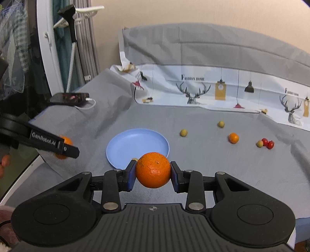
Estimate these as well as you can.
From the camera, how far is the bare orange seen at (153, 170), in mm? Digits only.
112
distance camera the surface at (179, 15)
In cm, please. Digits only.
69.6
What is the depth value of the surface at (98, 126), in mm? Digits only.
489
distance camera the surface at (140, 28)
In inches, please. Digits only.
27.6
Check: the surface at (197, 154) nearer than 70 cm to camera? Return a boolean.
True
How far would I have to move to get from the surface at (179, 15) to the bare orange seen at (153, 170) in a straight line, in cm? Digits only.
96.5
